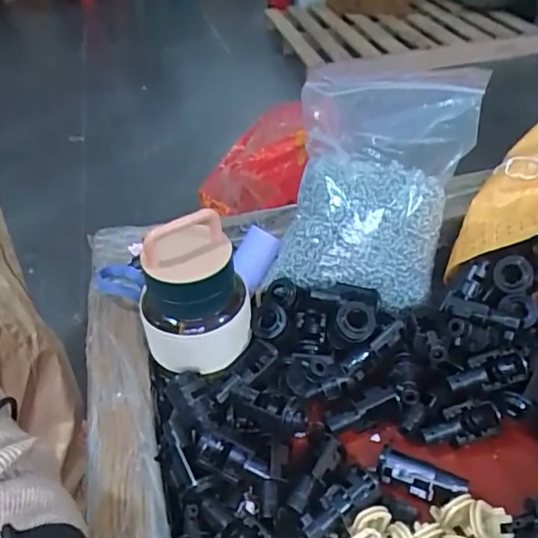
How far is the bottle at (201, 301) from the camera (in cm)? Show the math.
Edge pixels: (203, 208), (203, 374)
Real span: about 11.5 cm
Span in pixels = 374 - 208 = 166 px
Focal length: about 540 px
Depth = focal length * real span / span in pixels = 540 * 11.5 / 166 = 37.4 cm
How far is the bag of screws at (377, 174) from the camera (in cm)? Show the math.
Edge pixels: (432, 70), (384, 306)
Real span: about 18.9 cm
Span in pixels = sqrt((432 - 384)^2 + (306 - 70)^2) = 241 px
Depth = focal length * real span / span in pixels = 540 * 18.9 / 241 = 42.3 cm
